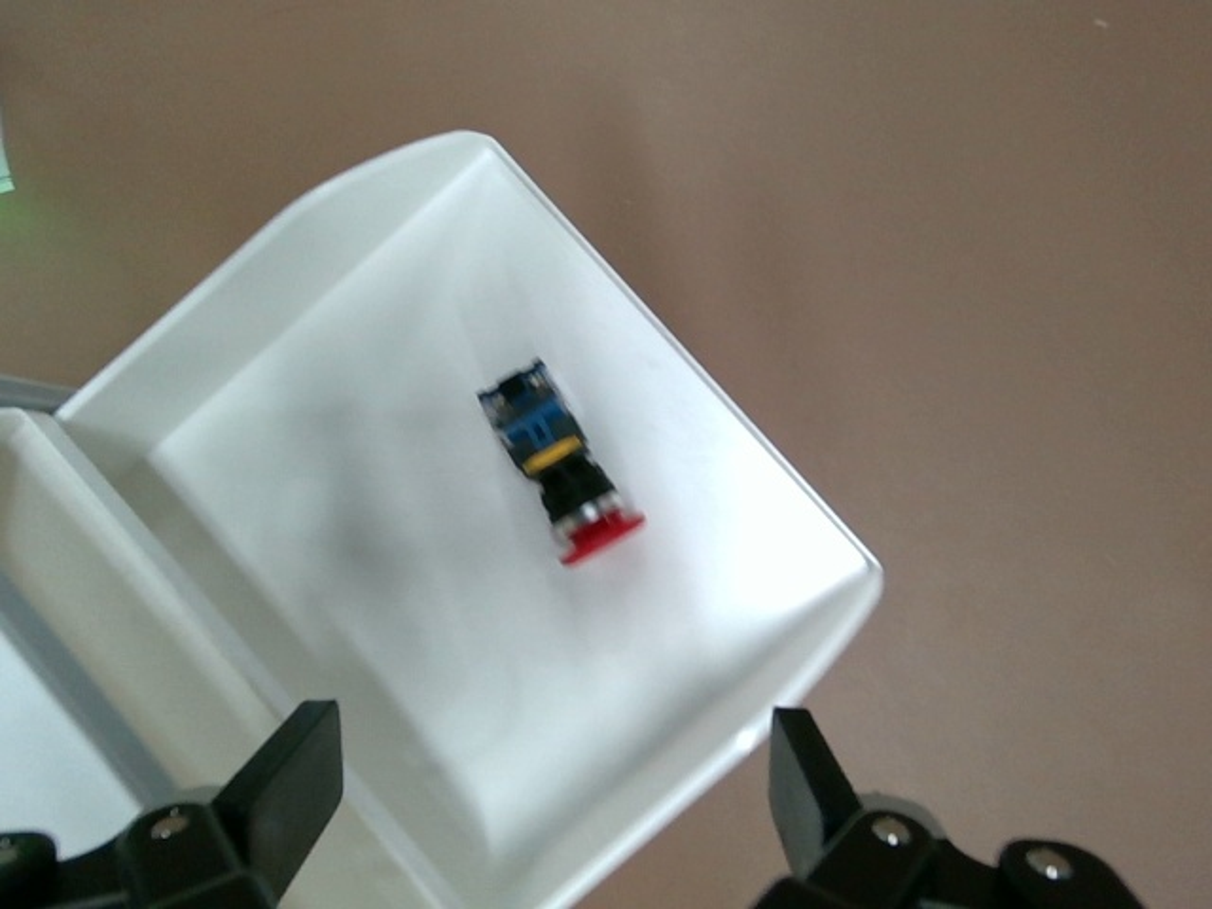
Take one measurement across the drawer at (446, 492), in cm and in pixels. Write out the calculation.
Real size ≈ 26.5 cm
Edges: (236, 255), (707, 786)
Size in the image = √((707 - 236)² + (786 - 255)²) = 710 px
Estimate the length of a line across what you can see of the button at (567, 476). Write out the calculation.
Real size ≈ 7.5 cm
Edges: (509, 377), (607, 544)
Size in the image = √((607 - 509)² + (544 - 377)²) = 194 px
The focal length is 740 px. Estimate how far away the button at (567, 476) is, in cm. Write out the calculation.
Distance = focal length · real size / size in the image = 740 · 7.5 / 194 = 28.6 cm
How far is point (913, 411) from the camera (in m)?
0.442
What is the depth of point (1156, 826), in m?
0.416
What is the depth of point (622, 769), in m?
0.300
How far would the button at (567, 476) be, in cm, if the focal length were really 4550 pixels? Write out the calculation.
Distance = focal length · real size / size in the image = 4550 · 7.5 / 194 = 175.9 cm
